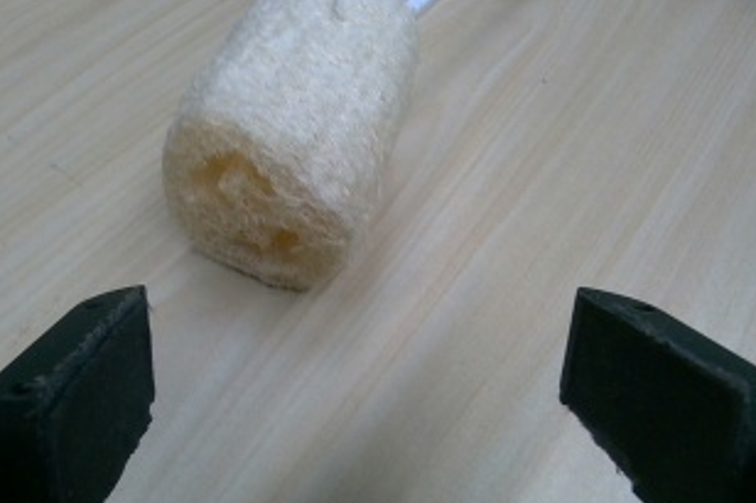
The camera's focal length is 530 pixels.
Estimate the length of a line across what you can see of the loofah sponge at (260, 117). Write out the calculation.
True size ≈ 5.7 cm
Opposite edges: (185, 96), (386, 152)
Size in pixels = √((386 - 185)² + (152 - 96)²) = 209 px
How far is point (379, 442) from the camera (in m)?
0.152
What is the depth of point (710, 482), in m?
0.067
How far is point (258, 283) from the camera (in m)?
0.178
